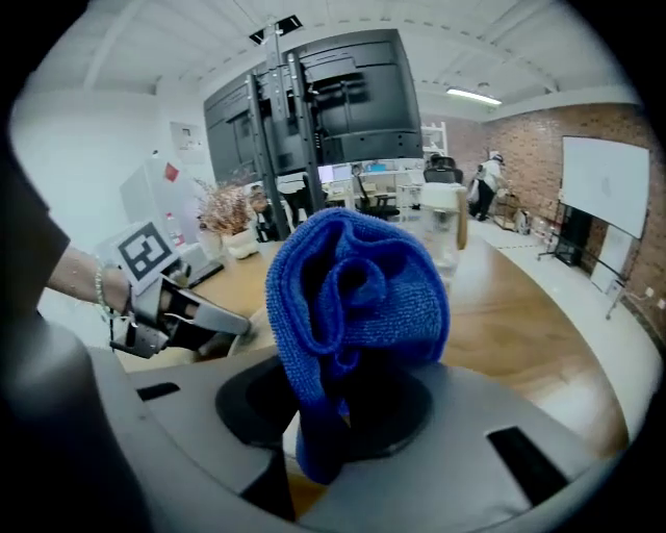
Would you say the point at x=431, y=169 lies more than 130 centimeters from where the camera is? Yep
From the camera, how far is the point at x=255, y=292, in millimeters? 306 millimeters
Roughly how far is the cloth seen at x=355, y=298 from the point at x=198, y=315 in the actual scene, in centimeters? 18.7 centimeters
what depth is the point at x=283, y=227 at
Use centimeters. 72.0 centimeters
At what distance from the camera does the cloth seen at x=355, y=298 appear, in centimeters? 7.3 centimeters
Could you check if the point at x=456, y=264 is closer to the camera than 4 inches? Nope
